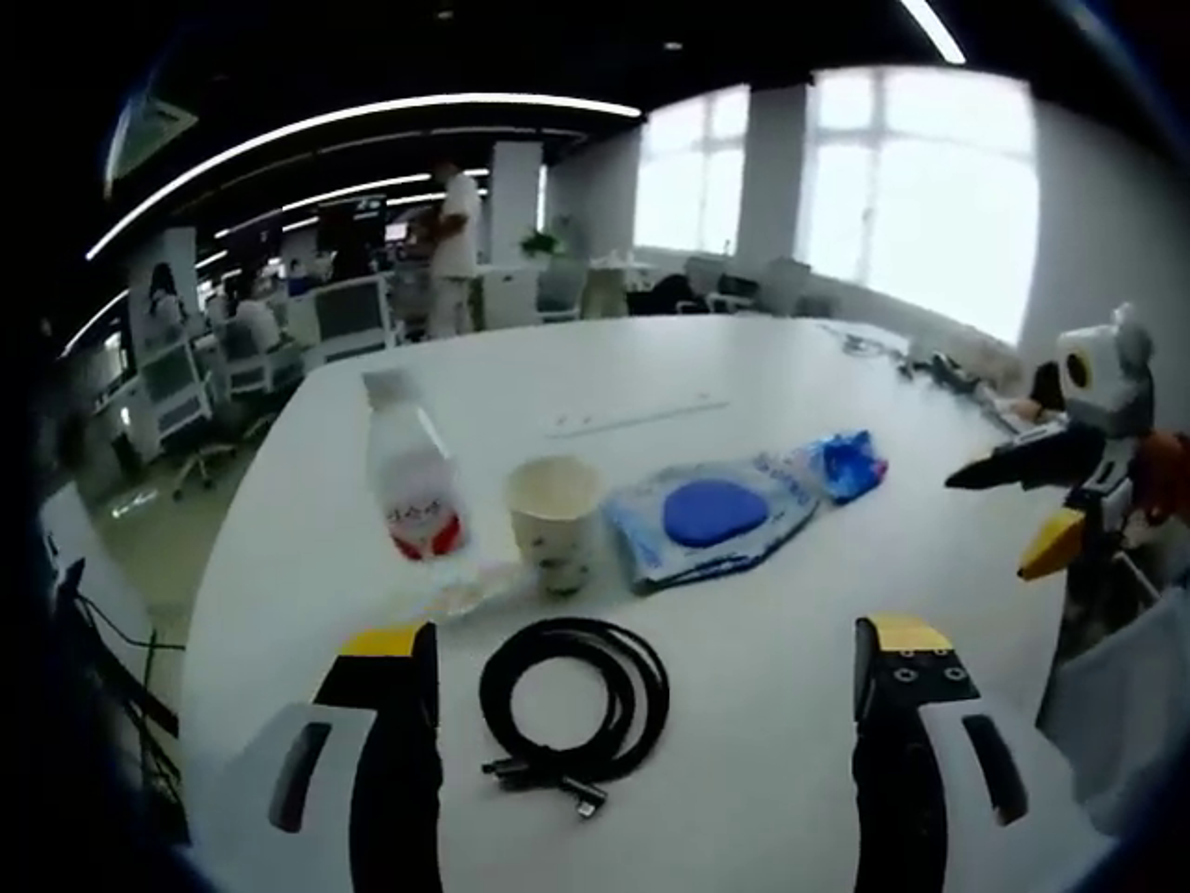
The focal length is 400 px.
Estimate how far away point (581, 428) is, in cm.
49.7
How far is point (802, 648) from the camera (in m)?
0.239
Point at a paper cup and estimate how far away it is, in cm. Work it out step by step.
Pixel: (555, 488)
Edges: (553, 456), (553, 592)
Span in the image = 592 − 456 = 136 px
Actual span ≈ 9.8 cm
Distance from the camera = focal length × actual span ÷ span in the image = 400 × 9.8 ÷ 136 = 28.8 cm
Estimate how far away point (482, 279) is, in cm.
259.4
